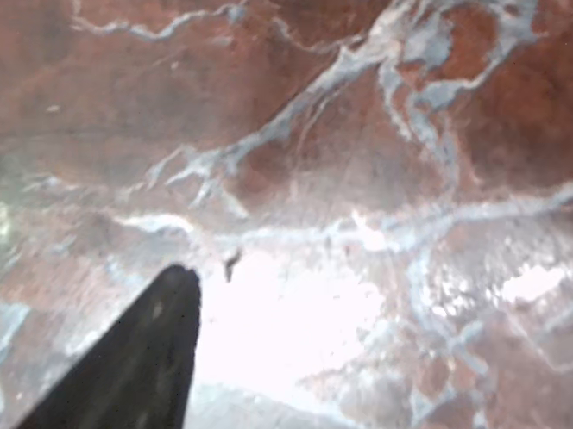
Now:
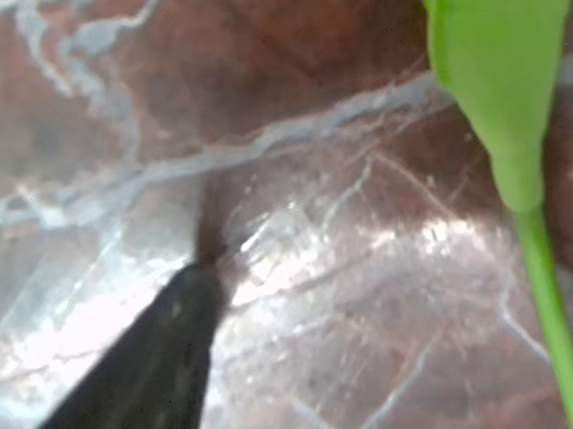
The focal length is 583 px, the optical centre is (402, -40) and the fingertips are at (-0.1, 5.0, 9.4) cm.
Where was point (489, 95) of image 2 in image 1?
out of view
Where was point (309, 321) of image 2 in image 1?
out of view
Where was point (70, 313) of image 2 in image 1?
[373, 326]
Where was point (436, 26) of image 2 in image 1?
out of view
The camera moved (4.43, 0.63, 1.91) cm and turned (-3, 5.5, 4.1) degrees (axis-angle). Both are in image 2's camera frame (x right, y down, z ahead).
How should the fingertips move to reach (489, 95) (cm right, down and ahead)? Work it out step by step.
In image 1: out of view, so can't triangulate
Depth by eye ≈ 8.9 cm
Right of the camera ≈ 1.3 cm
Down from the camera ≈ 1.9 cm
Offset = (right, down, depth) − fingertips = (1.3, 1.9, 8.9) − (-0.1, 5.0, 9.4) = (1.4, -3.1, -0.5) cm
Would the fingertips close on that exact spot? no
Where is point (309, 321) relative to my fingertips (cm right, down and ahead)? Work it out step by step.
In image 1: out of view, so can't triangulate
Depth by eye ≈ 10.3 cm
Right of the camera ≈ -1.6 cm
Down from the camera ≈ 6.0 cm
Offset = (right, down, depth) − fingertips = (-1.6, 6.0, 10.3) − (-0.1, 5.0, 9.4) = (-1.5, 1.0, 0.9) cm
Would the fingertips close on that exact spot? maybe
